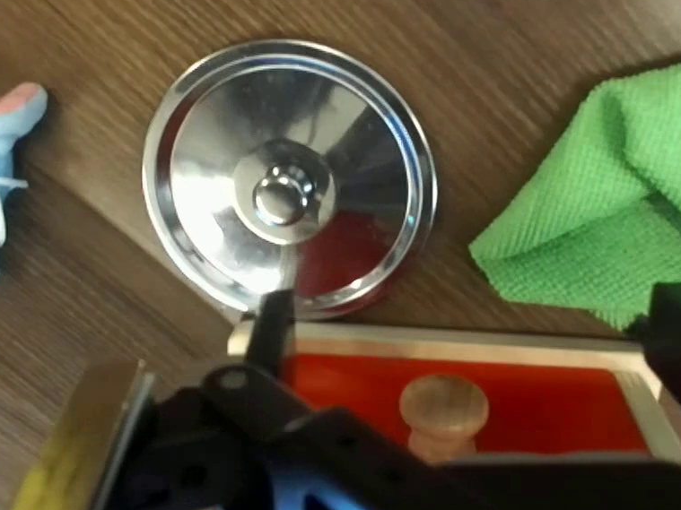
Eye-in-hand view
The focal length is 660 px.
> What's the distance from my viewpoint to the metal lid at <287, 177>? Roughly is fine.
22 cm
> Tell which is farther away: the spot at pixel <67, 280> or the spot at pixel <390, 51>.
The spot at pixel <67, 280>
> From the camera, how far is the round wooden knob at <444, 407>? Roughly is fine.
18 cm
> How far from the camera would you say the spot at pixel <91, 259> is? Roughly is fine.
25 cm
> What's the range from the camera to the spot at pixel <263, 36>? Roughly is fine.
20 cm
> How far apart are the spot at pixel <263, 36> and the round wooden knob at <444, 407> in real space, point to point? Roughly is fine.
12 cm
